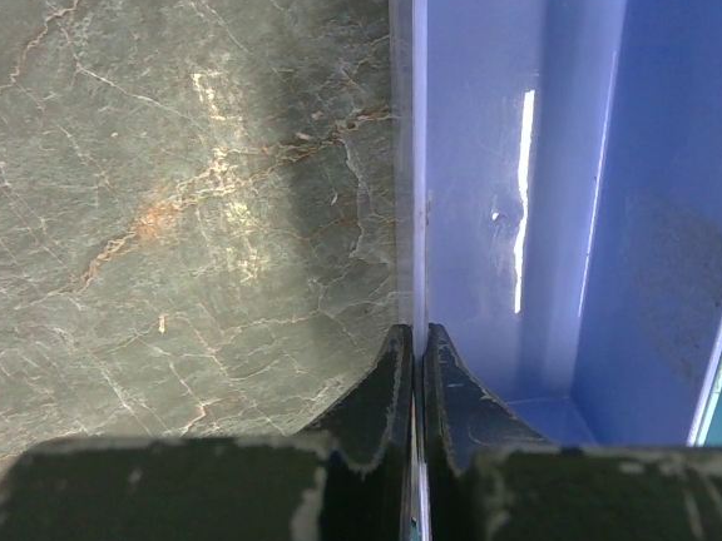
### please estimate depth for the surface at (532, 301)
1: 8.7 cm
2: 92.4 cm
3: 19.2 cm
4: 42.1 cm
3: 19.2 cm

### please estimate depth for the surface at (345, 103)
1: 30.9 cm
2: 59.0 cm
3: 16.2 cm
3: 16.2 cm

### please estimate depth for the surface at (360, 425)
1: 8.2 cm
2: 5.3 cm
1: 8.2 cm

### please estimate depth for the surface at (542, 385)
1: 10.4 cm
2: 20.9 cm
2: 20.9 cm

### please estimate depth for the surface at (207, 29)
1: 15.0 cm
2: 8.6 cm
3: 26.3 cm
1: 15.0 cm

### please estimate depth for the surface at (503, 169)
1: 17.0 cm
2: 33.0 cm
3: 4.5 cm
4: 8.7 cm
1: 17.0 cm

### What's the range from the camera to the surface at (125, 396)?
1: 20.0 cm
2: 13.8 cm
1: 20.0 cm

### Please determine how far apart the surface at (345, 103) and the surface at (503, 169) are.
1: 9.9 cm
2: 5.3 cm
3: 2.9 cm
2: 5.3 cm

